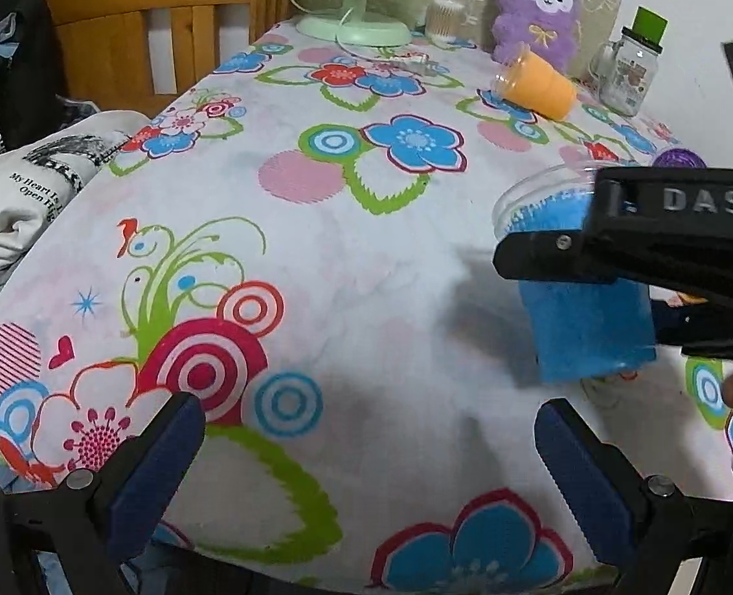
camera to the purple plush at (539, 11) distance pls
Report lengths in m.
Roughly 0.435 m.
The surface at (126, 140) vs the surface at (641, 253): how much deeper into the scene is the first, in m?
Roughly 0.368 m.
Work out how far the surface at (233, 372) is from the camera's viewpoint. Report lengths in m.
Roughly 0.155 m.
